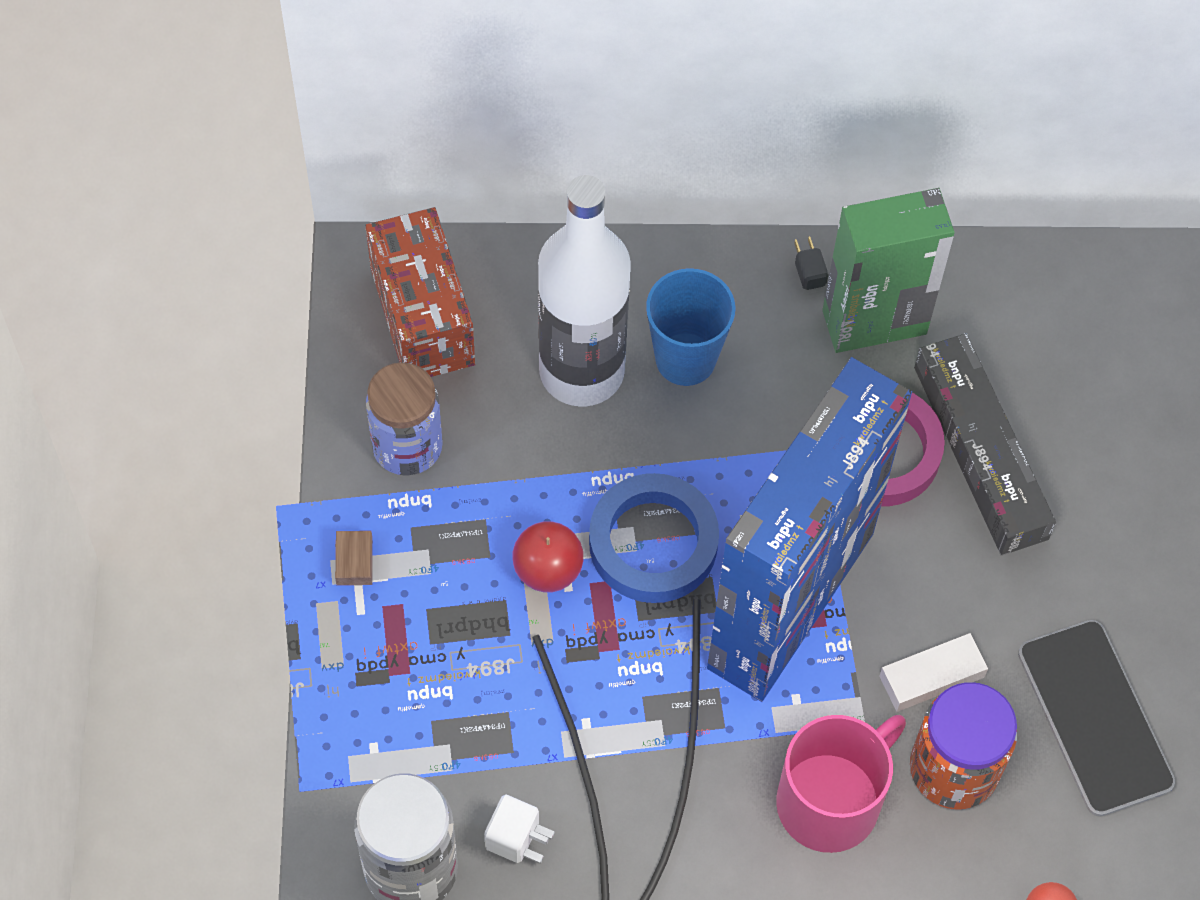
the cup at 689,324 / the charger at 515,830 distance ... 0.50 meters
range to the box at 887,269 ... 2.23 meters
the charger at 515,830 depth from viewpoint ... 2.12 meters
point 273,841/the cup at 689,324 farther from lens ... Point 273,841
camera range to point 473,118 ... 2.36 meters
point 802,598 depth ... 2.10 meters
